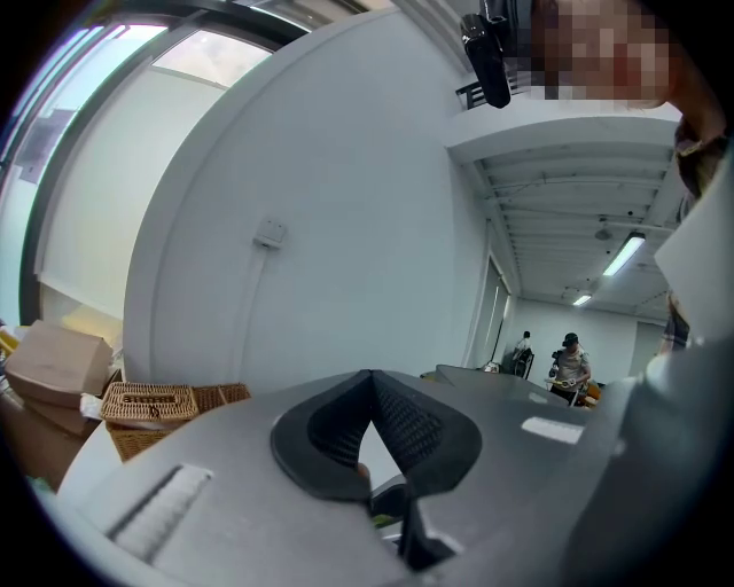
- the point at (400, 239) vs the point at (438, 317) nearer: The point at (400, 239).
- the point at (498, 299) depth: 332 cm.
- lens-to-point at (478, 250) distance: 161 cm.
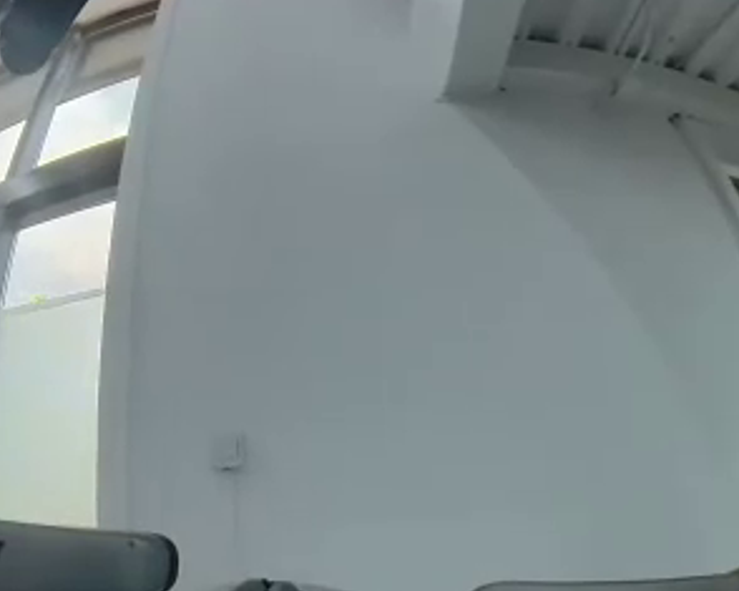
- the point at (473, 227) vs the point at (229, 340) nearer: The point at (229, 340).
- the point at (21, 504) depth: 93 cm.
- lens-to-point at (390, 531) distance: 77 cm.
